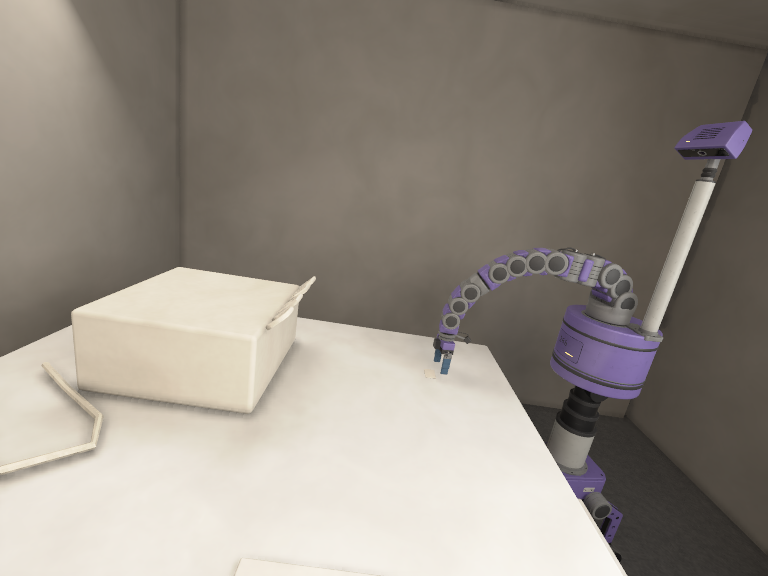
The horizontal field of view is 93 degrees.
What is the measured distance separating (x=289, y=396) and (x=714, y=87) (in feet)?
9.74

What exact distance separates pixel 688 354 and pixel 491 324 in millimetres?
1274

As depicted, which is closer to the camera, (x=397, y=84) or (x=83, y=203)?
(x=83, y=203)

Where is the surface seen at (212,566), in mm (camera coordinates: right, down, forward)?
(-320, 520, 687)

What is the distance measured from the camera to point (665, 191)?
94.28 inches

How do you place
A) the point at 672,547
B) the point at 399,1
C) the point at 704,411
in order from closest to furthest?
the point at 672,547 < the point at 399,1 < the point at 704,411

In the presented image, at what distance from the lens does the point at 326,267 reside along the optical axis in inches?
101.07

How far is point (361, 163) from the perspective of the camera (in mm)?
2371

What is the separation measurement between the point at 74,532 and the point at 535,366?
2688 mm

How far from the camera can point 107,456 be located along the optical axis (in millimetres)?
885

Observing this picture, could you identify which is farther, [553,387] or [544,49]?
[553,387]

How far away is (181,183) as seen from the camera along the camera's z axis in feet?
7.94

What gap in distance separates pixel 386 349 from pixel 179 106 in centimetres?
200.4

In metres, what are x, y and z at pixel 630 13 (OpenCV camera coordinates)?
(1.353, -1.507, 2.019)

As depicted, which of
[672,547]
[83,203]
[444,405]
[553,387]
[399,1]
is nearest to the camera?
[444,405]

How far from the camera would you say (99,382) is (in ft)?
3.53

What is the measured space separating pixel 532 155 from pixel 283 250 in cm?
175.2

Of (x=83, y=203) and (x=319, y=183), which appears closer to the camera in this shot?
(x=83, y=203)

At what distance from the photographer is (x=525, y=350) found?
2724 millimetres

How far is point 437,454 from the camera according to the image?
1.07 metres

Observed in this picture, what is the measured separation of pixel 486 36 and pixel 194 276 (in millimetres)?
2095

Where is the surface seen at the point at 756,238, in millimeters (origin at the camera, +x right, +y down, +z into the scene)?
(2144, -285, 2117)

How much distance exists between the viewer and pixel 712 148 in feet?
3.67
